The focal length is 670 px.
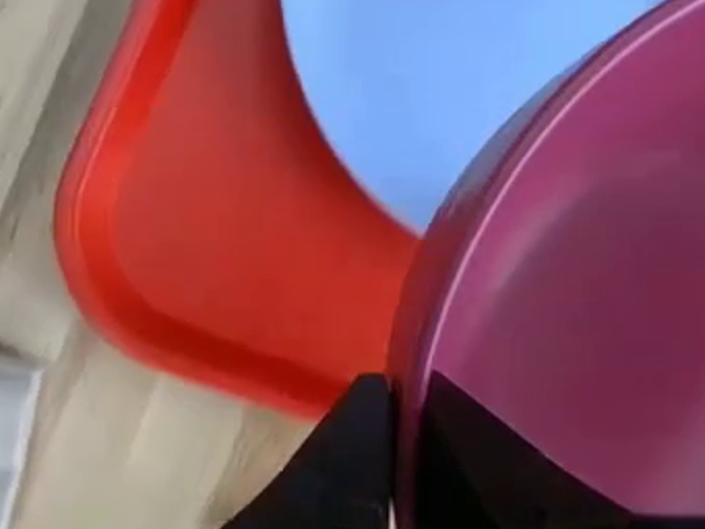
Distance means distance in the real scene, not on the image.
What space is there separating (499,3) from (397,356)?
0.300 metres

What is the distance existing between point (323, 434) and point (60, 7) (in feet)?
0.924

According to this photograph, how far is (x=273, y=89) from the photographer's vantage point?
1.048 ft

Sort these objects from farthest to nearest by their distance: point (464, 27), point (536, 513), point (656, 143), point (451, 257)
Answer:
point (464, 27) > point (656, 143) > point (451, 257) > point (536, 513)

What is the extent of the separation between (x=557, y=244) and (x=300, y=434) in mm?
223

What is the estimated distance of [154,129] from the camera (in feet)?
0.990

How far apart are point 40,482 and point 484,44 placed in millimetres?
299

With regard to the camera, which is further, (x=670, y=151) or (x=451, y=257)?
(x=670, y=151)

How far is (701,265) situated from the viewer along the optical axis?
0.140 meters

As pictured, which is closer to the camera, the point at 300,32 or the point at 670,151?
the point at 670,151

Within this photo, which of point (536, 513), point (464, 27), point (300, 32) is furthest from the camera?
point (464, 27)

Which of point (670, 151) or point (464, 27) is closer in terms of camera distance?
point (670, 151)

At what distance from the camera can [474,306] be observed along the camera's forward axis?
0.123m

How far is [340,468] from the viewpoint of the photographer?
6.9cm

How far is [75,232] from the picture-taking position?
27.0 centimetres

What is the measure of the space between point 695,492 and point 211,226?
22.6 centimetres

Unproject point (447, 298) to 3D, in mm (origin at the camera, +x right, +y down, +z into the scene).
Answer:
(12, 4, 88)

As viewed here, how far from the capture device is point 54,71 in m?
0.291

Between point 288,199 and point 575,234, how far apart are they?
206 mm

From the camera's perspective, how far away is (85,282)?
27.1cm

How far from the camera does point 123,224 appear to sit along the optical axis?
0.296 m

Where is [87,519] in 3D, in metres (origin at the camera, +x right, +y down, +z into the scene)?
(-0.119, 0.115, 0.293)

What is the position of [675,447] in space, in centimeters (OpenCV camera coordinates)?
(6.9, 3.9, 14.4)
